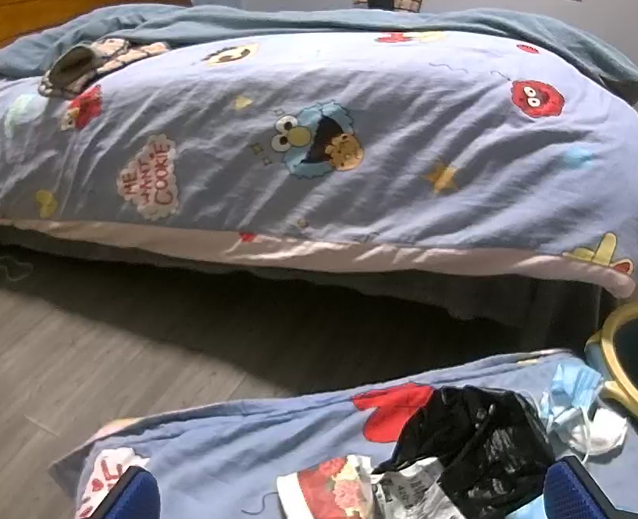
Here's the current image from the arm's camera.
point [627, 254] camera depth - 43.7 centimetres
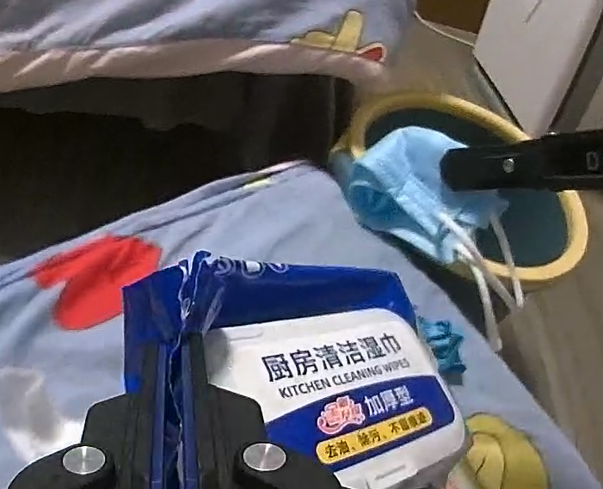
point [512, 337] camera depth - 72.2 centimetres
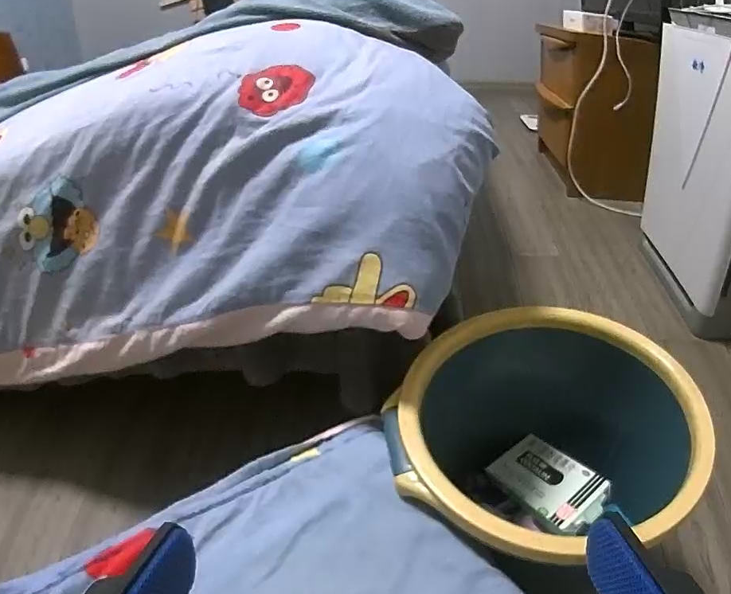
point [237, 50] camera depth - 51.7 centimetres
